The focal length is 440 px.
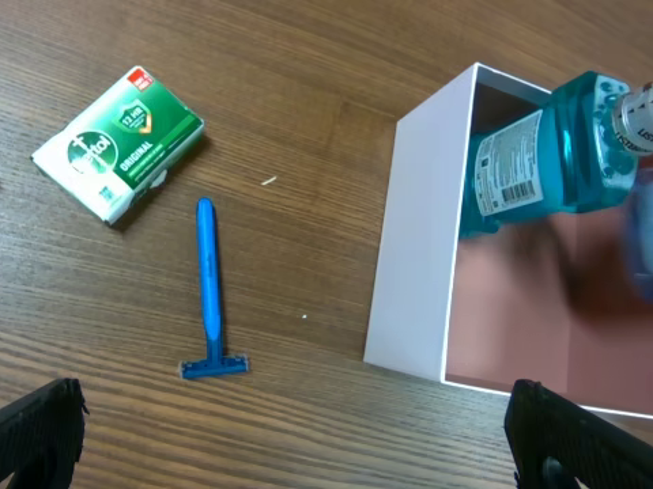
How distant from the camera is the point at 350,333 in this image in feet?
1.039

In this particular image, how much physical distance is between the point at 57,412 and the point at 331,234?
250mm

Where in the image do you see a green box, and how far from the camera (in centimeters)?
(120, 143), 25.2 centimeters

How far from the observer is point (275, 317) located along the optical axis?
29.9cm

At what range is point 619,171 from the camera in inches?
9.47

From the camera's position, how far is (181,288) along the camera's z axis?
0.279 m

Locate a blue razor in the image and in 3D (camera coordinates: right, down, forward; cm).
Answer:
(210, 294), at (-7.3, 3.1, 27.2)

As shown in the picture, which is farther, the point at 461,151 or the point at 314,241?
the point at 314,241

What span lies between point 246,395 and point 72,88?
9.00 inches

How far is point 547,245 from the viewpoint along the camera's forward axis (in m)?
0.393

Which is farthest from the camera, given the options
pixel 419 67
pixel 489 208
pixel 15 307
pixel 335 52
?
pixel 419 67

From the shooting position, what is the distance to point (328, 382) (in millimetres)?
306

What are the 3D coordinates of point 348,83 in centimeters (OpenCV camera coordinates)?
(1.7, -12.6, 34.6)

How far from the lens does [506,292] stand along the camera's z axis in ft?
1.214

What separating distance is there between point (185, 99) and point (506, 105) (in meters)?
0.220

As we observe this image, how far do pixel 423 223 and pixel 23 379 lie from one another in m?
0.255

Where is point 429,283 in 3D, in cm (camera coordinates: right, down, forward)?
(5.9, 2.3, 26.2)

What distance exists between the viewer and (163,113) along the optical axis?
0.265 m

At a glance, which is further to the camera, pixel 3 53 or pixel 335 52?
pixel 335 52

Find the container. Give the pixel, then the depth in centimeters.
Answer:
(414, 258), 28.3 centimeters
